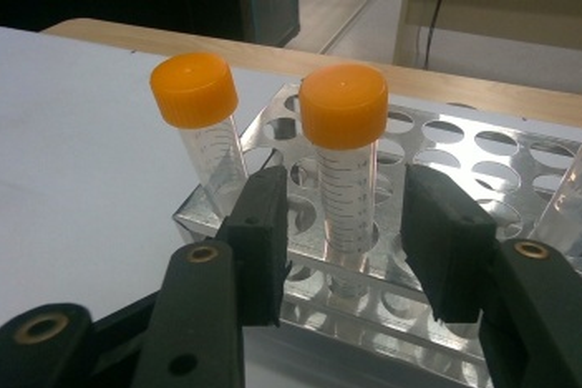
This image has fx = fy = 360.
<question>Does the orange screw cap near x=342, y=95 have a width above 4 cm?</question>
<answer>No</answer>
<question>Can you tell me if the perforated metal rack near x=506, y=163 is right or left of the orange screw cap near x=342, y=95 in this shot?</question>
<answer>Right</answer>
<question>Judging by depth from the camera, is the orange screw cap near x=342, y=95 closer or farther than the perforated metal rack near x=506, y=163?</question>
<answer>Closer</answer>
